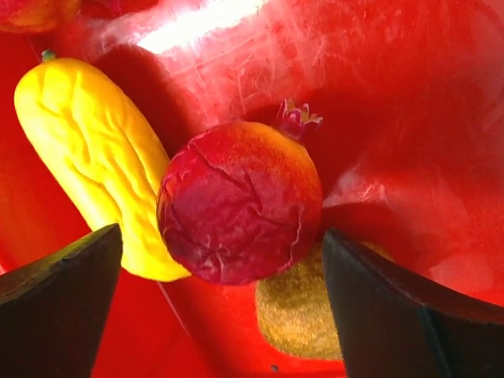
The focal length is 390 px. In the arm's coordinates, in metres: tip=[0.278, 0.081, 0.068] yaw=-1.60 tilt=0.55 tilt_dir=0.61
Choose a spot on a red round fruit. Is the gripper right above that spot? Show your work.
Red round fruit: pixel (240, 201)
Where the gripper would land: (219, 235)
Offset right in the image ≈ 0.010 m
Offset up in the image ≈ 0.018 m
Image right, in the arm's axes = (cos(yaw), sin(yaw)) = (cos(-1.60), sin(-1.60)) = (-0.029, -1.000)
Image up, in the arm's axes = (-sin(yaw), cos(yaw)) = (1.000, -0.029)
Move = offset right × image right + offset up × image up = 0.010 × (-0.029, -1.000) + 0.018 × (1.000, -0.029) = (0.018, -0.011) m
New position = tip + move = (0.278, 0.081) + (0.018, -0.011) = (0.296, 0.070) m
Distance to move = √(0.018² + (-0.011)²) = 0.021 m
Lined up (within 0.02 m)? 0.021 ≥ 0.02, so no
